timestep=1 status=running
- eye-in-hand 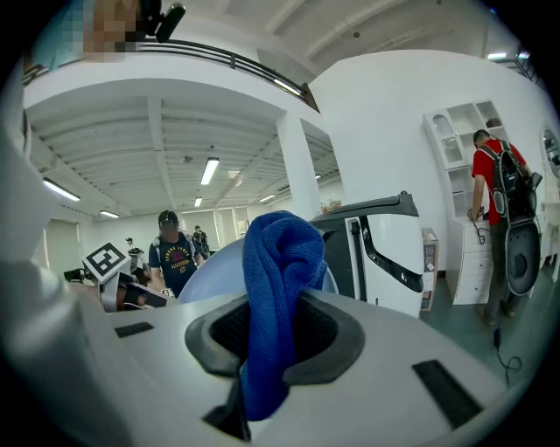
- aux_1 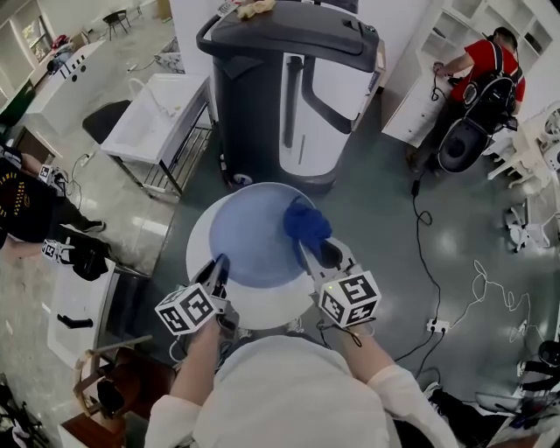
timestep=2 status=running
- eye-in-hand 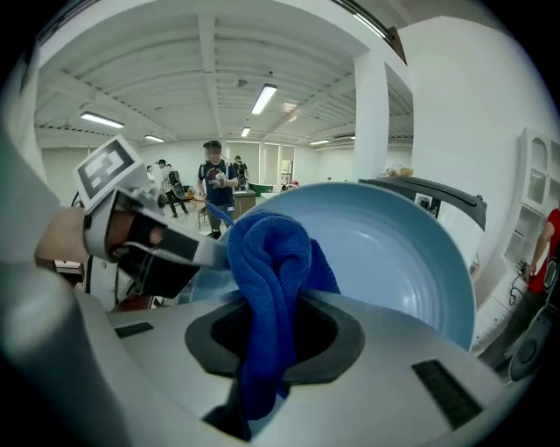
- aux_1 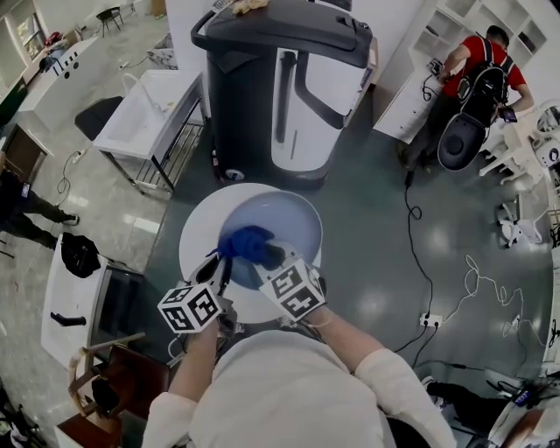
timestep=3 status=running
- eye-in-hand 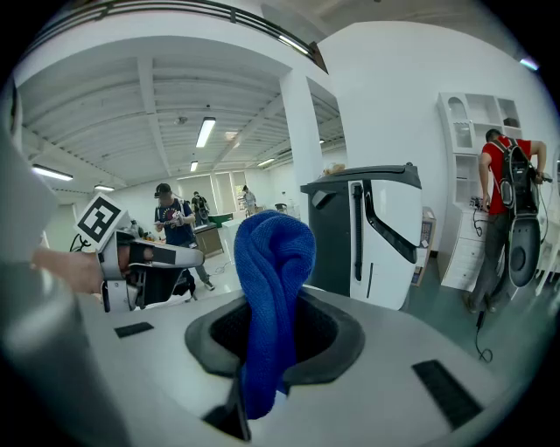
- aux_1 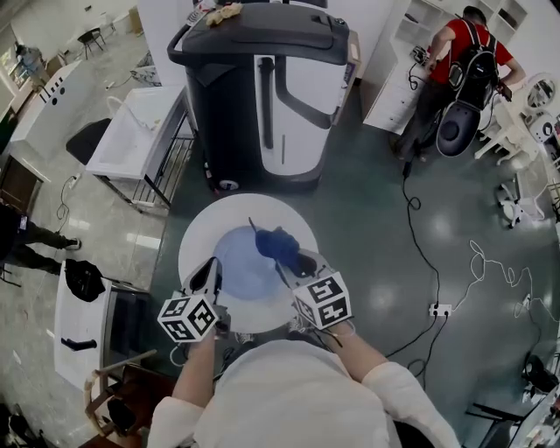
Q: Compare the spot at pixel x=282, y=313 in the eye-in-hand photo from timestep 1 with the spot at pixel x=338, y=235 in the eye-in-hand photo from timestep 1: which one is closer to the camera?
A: spot at pixel x=282, y=313 in the eye-in-hand photo from timestep 1
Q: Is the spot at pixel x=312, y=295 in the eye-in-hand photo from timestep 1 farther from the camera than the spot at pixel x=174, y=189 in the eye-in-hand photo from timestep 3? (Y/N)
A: N
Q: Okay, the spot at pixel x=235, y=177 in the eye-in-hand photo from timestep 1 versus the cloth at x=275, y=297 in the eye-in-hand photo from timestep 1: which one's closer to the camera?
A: cloth at x=275, y=297 in the eye-in-hand photo from timestep 1
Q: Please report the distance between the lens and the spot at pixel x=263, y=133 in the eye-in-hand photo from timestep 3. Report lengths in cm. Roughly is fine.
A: 308
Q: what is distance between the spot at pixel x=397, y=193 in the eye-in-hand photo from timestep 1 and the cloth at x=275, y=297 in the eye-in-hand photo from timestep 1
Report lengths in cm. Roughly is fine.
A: 194
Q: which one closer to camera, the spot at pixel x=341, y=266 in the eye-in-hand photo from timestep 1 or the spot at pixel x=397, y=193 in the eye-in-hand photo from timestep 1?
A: spot at pixel x=341, y=266 in the eye-in-hand photo from timestep 1
